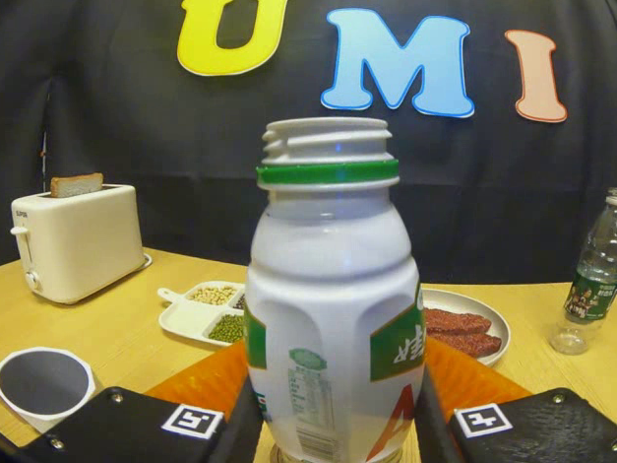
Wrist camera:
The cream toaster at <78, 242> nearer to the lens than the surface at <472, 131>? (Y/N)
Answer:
Y
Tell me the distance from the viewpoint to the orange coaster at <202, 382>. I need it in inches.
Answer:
Depth: 3.9 in.
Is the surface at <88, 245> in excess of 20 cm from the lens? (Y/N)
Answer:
Y
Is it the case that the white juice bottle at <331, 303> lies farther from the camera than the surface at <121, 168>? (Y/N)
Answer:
N
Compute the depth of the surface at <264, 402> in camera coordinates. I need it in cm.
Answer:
It's roughly 9.8 cm from the lens.
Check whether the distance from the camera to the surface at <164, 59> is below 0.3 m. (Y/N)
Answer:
N
